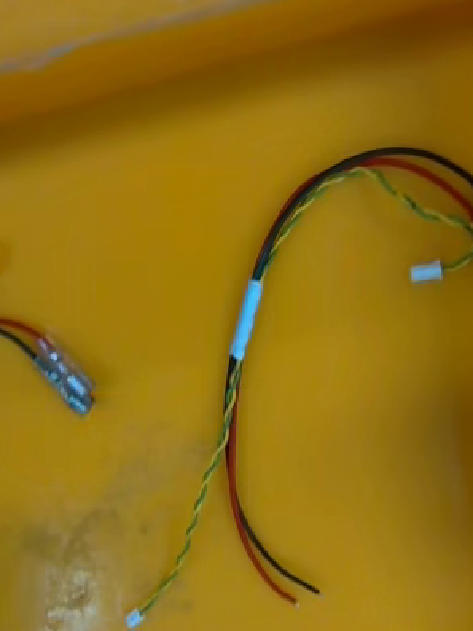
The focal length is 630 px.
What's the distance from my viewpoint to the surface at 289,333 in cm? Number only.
19.1

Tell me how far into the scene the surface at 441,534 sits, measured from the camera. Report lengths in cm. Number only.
21.6

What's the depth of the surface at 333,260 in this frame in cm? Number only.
18.5

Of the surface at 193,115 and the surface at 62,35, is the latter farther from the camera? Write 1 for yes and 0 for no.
0

